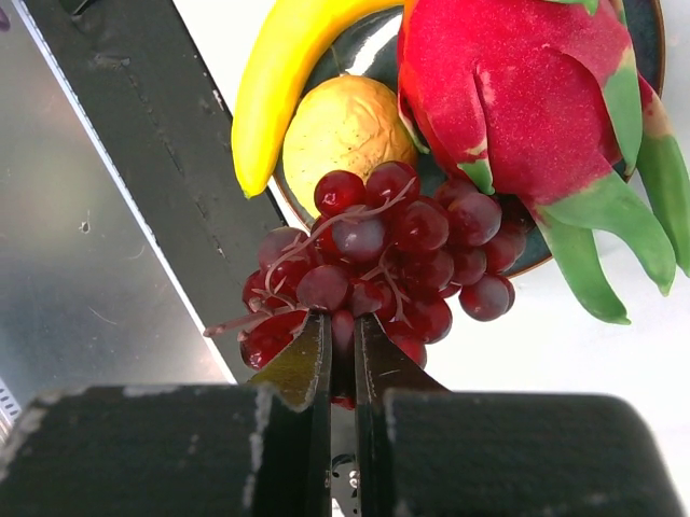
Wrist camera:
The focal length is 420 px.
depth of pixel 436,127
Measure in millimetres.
172 mm
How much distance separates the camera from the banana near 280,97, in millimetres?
230 mm
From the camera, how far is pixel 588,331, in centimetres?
26.1 cm
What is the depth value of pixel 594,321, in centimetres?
25.8 cm
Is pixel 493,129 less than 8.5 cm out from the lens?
no
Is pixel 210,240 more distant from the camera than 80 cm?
no
